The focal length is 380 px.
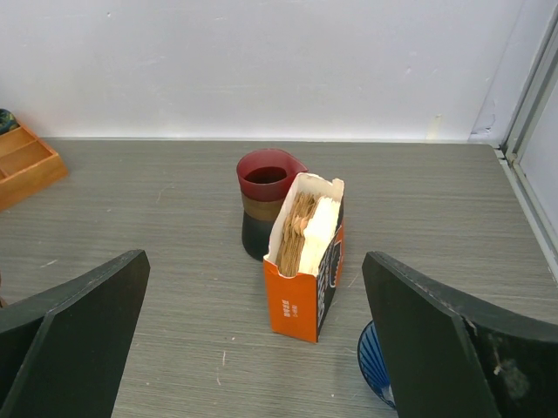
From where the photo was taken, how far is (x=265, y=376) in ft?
1.30

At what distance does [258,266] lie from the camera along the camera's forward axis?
50.8 centimetres

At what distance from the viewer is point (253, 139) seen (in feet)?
2.46

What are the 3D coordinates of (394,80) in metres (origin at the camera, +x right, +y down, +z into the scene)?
(0.197, -0.220, 0.657)

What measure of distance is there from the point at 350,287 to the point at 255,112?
1.330ft

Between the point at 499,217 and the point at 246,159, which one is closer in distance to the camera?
the point at 246,159

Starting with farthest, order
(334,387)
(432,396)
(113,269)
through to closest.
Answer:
(334,387)
(113,269)
(432,396)

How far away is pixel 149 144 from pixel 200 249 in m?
0.32

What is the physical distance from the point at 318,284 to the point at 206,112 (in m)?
0.50

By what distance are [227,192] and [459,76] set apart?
430 millimetres

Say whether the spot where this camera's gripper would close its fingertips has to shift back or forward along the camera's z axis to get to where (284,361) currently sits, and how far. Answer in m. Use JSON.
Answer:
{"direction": "forward", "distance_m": 0.259}

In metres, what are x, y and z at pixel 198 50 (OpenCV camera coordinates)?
(-0.143, -0.281, 0.660)

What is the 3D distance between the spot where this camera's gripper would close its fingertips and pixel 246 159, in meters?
0.33

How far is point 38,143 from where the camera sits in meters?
0.70

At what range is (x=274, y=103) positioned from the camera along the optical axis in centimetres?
71.1

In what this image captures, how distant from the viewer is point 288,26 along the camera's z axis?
2.029 feet

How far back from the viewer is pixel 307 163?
0.67 metres

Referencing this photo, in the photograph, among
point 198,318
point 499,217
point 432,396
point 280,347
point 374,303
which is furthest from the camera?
point 499,217

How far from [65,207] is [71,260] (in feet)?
0.44

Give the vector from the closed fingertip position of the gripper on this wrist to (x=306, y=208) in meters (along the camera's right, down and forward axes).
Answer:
(0.040, -0.020, 0.264)

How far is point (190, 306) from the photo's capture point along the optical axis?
466mm

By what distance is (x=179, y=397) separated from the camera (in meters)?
0.39

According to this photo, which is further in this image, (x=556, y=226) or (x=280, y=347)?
(x=556, y=226)

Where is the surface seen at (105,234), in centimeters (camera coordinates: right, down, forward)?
(-26.8, 4.0, 57.0)

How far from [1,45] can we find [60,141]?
20.3 centimetres

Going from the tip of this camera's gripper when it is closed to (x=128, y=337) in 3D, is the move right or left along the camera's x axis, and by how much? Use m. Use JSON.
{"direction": "left", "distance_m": 0.042}
